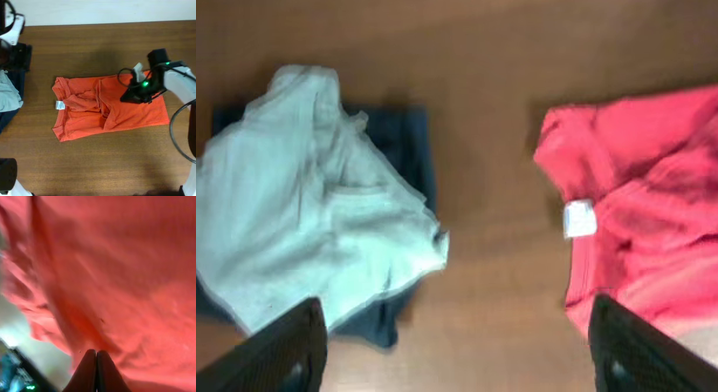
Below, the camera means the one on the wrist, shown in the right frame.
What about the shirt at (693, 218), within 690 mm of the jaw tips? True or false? true
